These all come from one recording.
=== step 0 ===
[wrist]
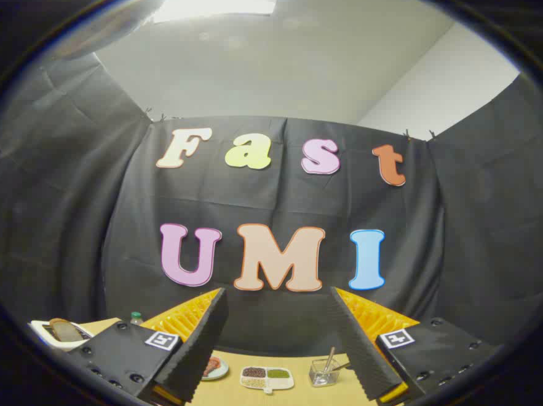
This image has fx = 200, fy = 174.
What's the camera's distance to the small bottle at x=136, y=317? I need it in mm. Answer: 398
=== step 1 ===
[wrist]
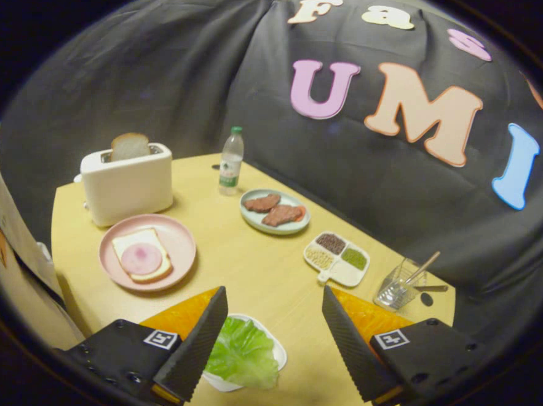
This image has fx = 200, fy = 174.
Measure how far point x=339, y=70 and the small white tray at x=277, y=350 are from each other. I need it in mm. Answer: 868
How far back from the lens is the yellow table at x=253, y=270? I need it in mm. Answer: 400
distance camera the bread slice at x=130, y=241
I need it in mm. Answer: 338
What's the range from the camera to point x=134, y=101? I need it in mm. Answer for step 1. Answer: 609
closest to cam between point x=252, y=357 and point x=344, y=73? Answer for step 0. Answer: point x=252, y=357
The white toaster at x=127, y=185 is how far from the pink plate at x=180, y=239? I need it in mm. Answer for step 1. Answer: 184
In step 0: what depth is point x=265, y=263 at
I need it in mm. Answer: 715
